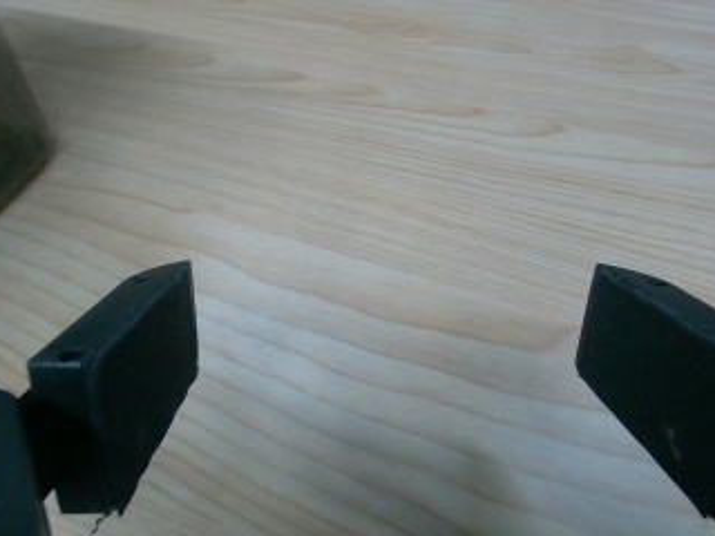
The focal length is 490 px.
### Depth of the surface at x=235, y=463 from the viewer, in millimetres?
Somewhere near 121 millimetres.

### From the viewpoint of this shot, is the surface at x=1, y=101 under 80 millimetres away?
No

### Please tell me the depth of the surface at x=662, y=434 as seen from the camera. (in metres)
Depth: 0.078 metres.

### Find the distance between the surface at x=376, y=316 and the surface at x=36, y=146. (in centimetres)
Looks like 15.1 centimetres.

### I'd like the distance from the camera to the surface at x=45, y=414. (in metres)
I'd say 0.062 metres.

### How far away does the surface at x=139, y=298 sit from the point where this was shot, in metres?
The depth is 0.077 metres.

